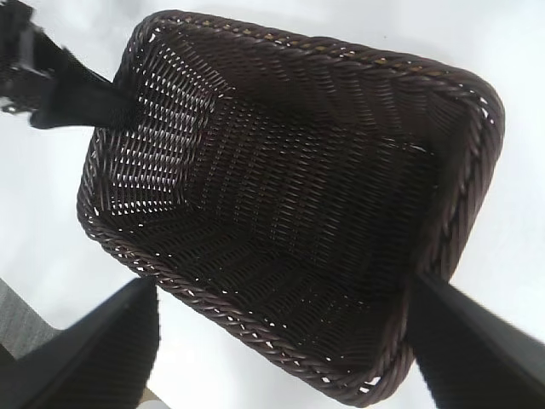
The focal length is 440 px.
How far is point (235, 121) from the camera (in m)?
0.413
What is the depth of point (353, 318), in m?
0.302
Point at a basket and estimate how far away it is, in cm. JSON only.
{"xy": [294, 174], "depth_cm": 37.3}
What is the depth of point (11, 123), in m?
0.598
